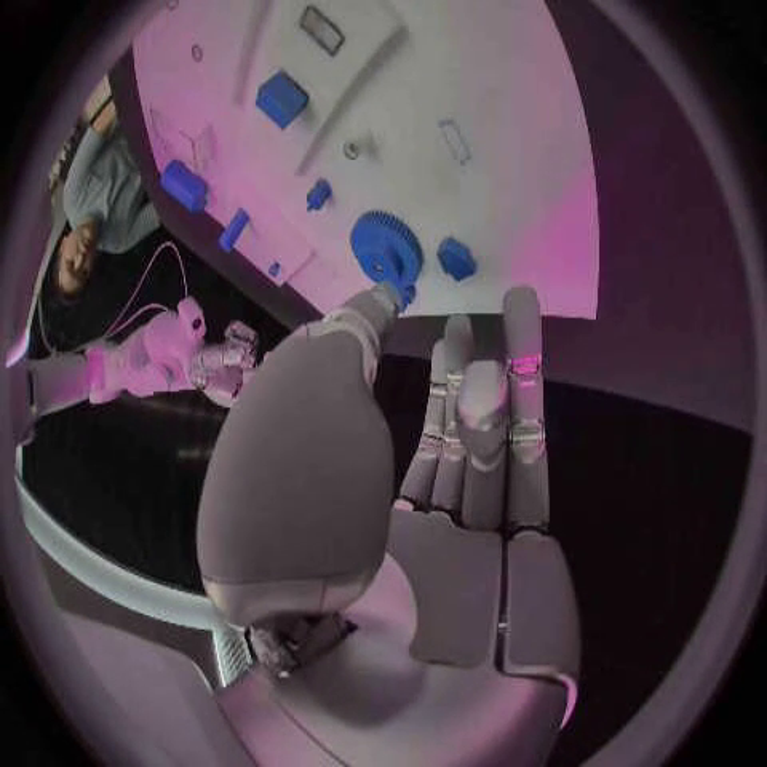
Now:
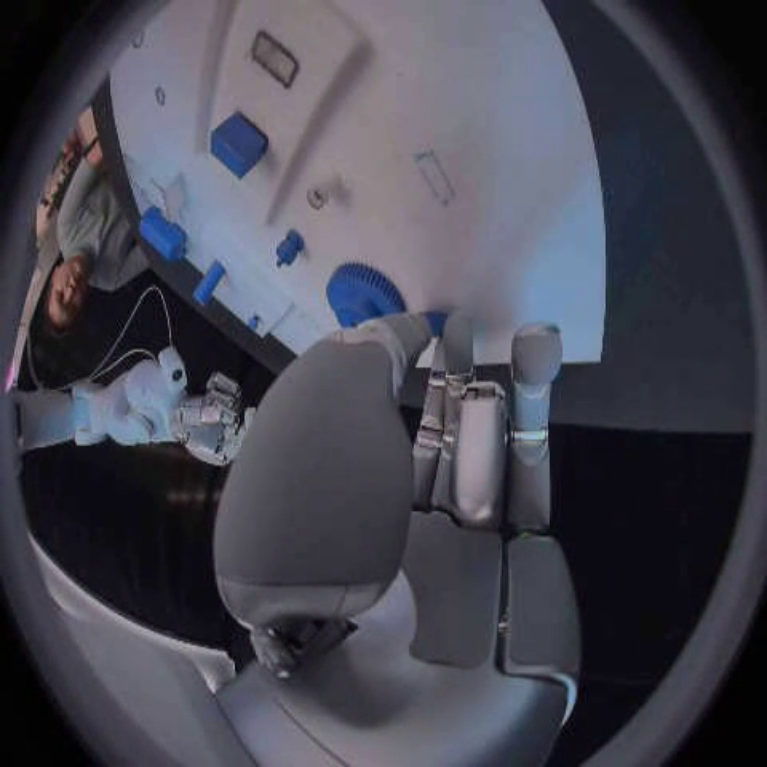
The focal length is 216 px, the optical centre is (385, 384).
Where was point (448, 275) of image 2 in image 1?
[461, 227]
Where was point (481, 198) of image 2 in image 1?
[492, 163]
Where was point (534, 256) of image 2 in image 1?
[536, 216]
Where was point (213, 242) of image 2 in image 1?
[239, 192]
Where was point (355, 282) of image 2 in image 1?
[378, 228]
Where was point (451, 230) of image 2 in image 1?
[466, 188]
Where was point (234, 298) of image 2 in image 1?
[256, 246]
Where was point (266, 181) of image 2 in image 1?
[303, 133]
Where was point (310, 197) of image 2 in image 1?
[346, 149]
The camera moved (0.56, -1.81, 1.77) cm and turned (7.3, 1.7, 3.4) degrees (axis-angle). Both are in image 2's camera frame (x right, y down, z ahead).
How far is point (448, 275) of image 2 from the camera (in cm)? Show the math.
Same point in image 1: (461, 227)
Lens distortion: too large to triangulate
Depth by eye ≈ 11.2 cm
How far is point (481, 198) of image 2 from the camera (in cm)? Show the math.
Same point in image 1: (492, 163)
Lens distortion: too large to triangulate
Depth by eye ≈ 7.2 cm
